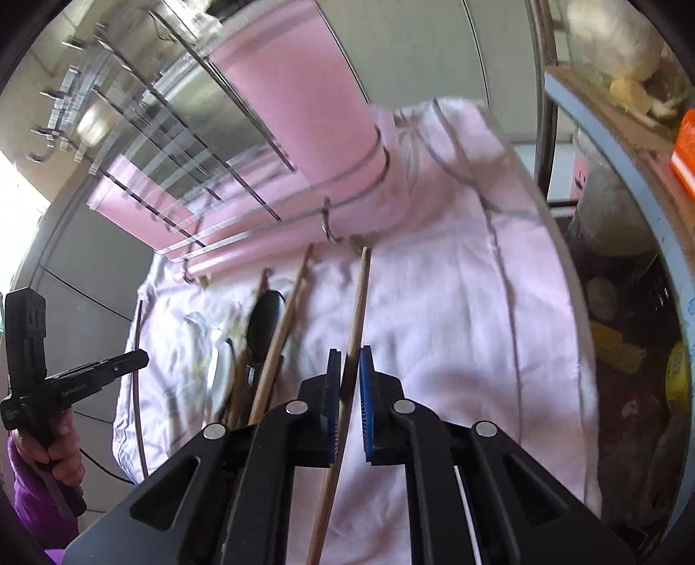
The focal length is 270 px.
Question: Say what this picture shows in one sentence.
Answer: A wrist or hand-held gripper camera view of black jaws at a thin wooden stick, with utensils on a pale cloth below a wire rack holding pink containers.

Question: Tell me the distance from the viewpoint to the pink cup seen at <304, 100>. Answer in a sentence.
Answer: The z-distance from the camera to the pink cup seen at <304, 100> is 10.7 cm.

Question: What's the depth of the spot at pixel <491, 114> in this frame? Answer in a sentence.
Answer: From the lens, the spot at pixel <491, 114> is about 20.4 cm away.

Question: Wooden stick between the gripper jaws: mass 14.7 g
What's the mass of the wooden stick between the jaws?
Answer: The wooden stick's mass is 14.7 g.

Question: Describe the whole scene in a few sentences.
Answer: Black gripper jaws are in the foreground around a thin wooden stick, over a wrinkled pale pink cloth with spoons and other sticks on it. Behind the cloth is a metal wire rack with pink containers, and a cluttered shelf runs down the right side. On the left, a hand with a purple sleeve holds a black device against a tiled wall.

